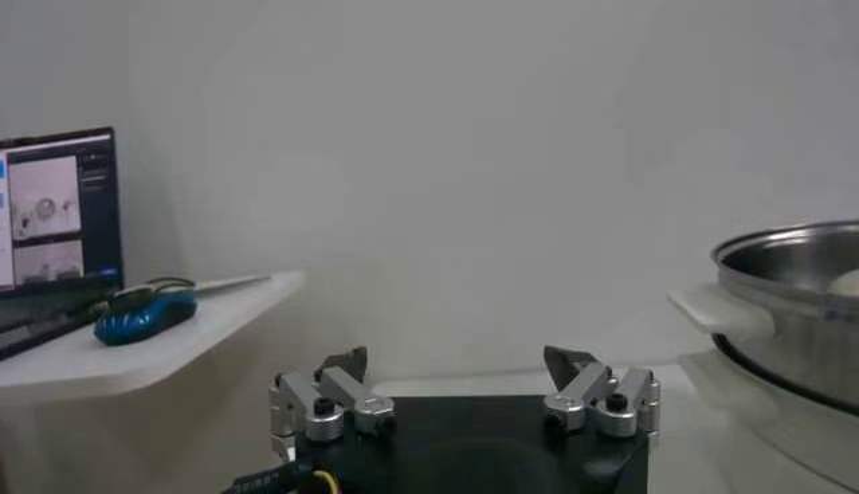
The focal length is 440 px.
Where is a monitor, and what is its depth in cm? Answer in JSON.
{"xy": [61, 247], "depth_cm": 63.4}
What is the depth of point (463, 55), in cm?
63.4
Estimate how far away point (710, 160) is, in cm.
60.6
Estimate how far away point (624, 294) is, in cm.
65.4
